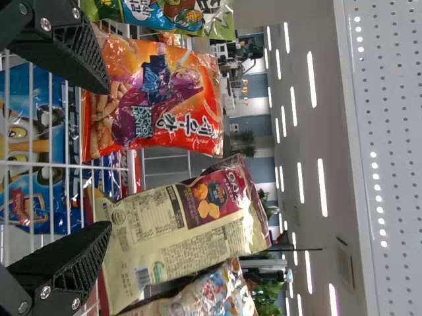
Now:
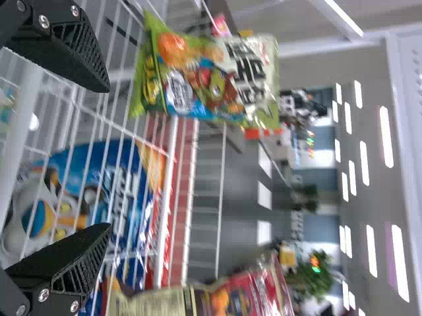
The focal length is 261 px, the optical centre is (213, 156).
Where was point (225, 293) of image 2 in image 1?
[203, 184]
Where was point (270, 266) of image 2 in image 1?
[238, 163]
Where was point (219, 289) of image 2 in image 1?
[198, 182]
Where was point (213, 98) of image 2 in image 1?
[172, 3]
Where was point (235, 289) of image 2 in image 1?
[211, 181]
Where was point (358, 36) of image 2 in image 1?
out of view
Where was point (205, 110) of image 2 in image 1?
[163, 16]
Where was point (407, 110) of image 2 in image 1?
[344, 14]
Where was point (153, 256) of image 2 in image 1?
[125, 173]
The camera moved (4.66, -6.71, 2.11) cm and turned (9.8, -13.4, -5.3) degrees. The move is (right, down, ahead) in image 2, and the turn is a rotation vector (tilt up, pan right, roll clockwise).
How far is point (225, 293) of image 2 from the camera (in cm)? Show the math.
Same point in image 1: (203, 184)
Lens distortion: small
With the camera's turn undone = (203, 184) rotated by (-9.8, 13.4, 5.3) degrees = (261, 233)
Shift in y = 233 - 293 = -60 px
Pixels from centre = 233 - 156 = 77 px
Depth = (focal length × move down - pixels from centre × move ahead) / shift = (261 × (-6.71) - 77 × 2.11) / (-60) = (-1751.31 - 162.47) / (-60) = -1913.78 / (-60) = 31.9 cm
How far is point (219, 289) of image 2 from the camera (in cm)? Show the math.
Same point in image 1: (198, 182)
Lens distortion: small
With the camera's turn undone = (198, 182) rotated by (-9.8, 13.4, 5.3) degrees = (255, 230)
Shift in y = 230 - 289 = -59 px
Pixels from centre = 230 - 156 = 74 px
Depth = (focal length × move down - pixels from centre × move ahead) / shift = (261 × (-6.71) - 74 × 2.11) / (-59) = (-1751.31 - 156.14) / (-59) = -1907.45 / (-59) = 32.3 cm
